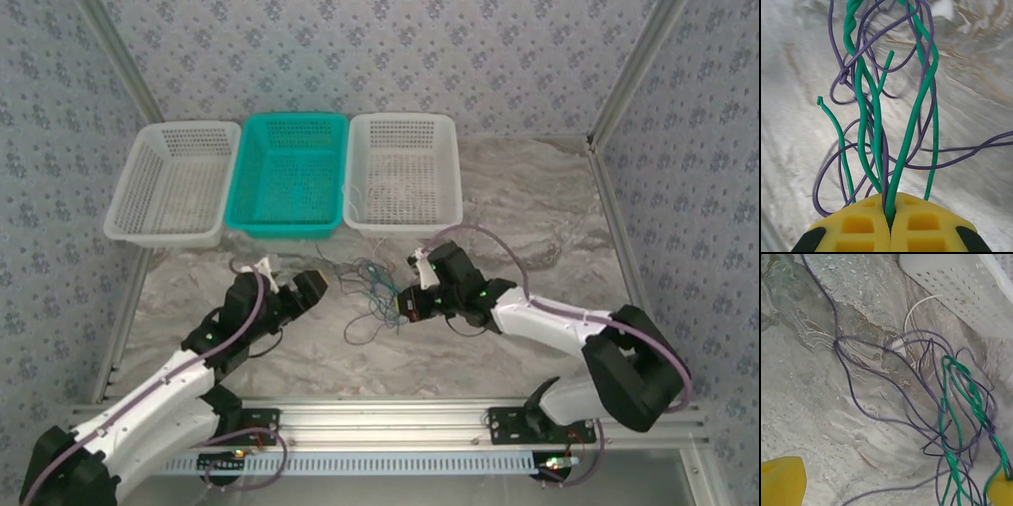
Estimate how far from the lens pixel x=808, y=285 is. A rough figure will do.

207 mm.

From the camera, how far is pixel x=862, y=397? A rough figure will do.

234 mm.

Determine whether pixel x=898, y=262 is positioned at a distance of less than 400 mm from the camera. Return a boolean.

True

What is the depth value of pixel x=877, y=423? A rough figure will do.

244 mm.

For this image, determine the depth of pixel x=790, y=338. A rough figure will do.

194 mm.

